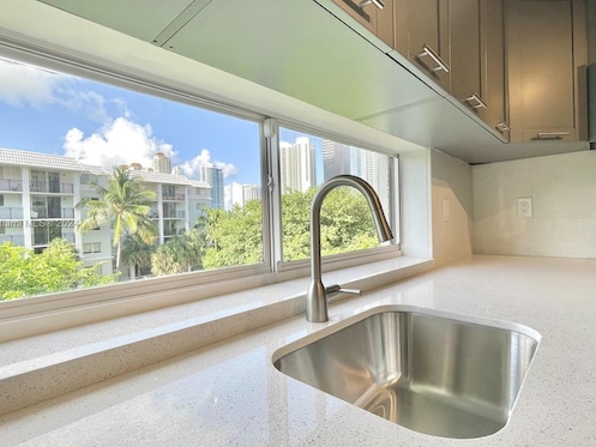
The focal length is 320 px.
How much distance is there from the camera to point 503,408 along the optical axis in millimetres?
797

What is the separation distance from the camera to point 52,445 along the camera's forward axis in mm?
428

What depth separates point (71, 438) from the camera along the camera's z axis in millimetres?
441

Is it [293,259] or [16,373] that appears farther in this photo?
[293,259]

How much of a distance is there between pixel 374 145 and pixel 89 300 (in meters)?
1.47

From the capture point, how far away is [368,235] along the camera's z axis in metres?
1.73

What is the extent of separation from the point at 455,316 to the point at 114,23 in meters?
1.08

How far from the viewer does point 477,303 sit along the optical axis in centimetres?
99

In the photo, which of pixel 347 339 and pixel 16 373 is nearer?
pixel 16 373

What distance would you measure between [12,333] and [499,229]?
239 centimetres

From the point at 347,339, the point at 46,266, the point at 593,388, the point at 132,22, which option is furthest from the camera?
the point at 347,339

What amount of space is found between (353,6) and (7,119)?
760 millimetres

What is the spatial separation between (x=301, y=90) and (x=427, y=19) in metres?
0.39

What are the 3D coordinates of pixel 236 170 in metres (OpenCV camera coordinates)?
(-0.21, -0.19, 1.14)

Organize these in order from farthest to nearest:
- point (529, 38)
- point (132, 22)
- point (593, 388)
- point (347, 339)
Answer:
point (529, 38) → point (347, 339) → point (132, 22) → point (593, 388)

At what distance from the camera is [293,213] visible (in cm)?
131

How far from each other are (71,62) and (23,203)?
1.15 feet

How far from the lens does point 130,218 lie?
0.88m

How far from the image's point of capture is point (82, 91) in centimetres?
81

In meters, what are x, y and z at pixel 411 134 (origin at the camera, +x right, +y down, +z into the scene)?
(0.53, -0.41, 1.48)

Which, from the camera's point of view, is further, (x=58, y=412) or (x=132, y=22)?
(x=132, y=22)

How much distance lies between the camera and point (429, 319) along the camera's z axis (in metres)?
0.97

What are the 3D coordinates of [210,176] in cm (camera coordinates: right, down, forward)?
(-28, -15, 107)
